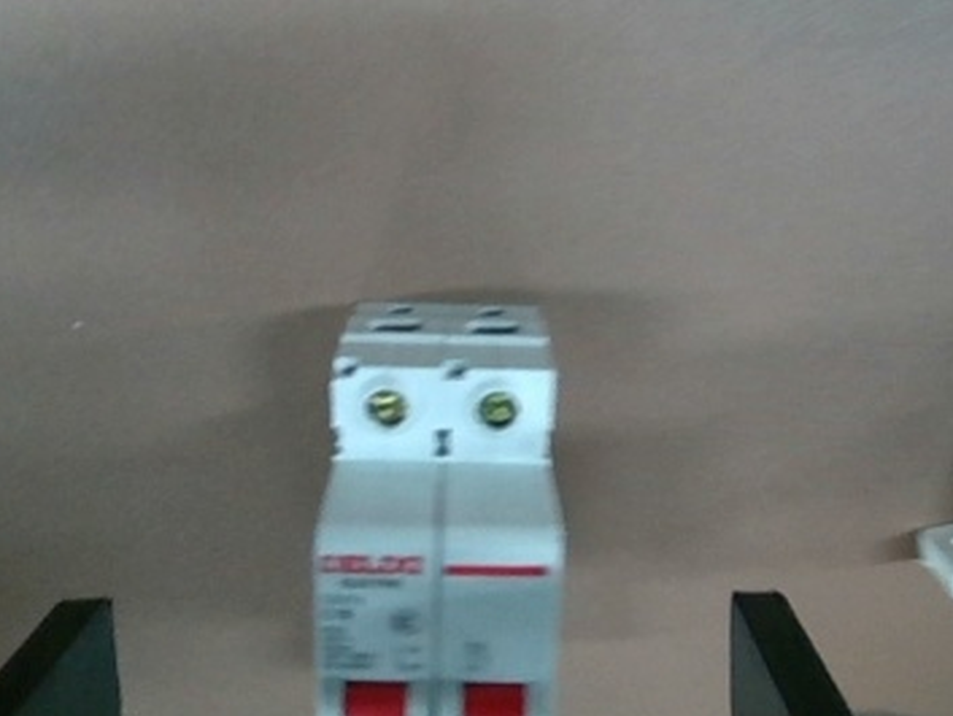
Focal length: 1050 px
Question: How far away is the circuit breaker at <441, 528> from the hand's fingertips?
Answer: It's 0.8 inches.

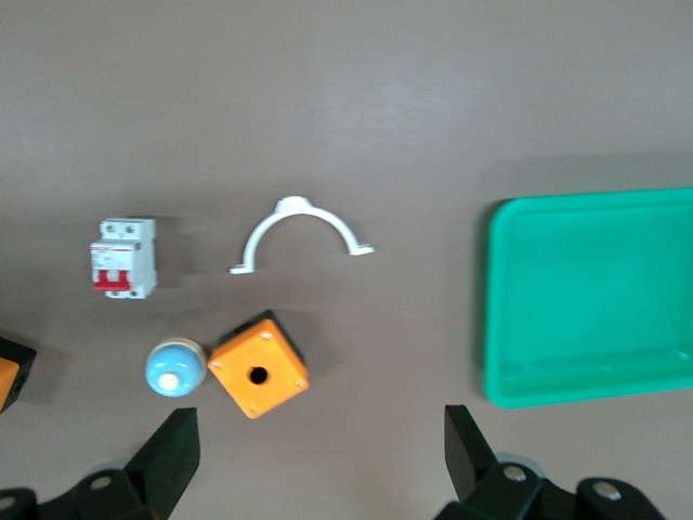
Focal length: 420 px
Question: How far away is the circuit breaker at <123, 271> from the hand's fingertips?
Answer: It's 11.9 inches.

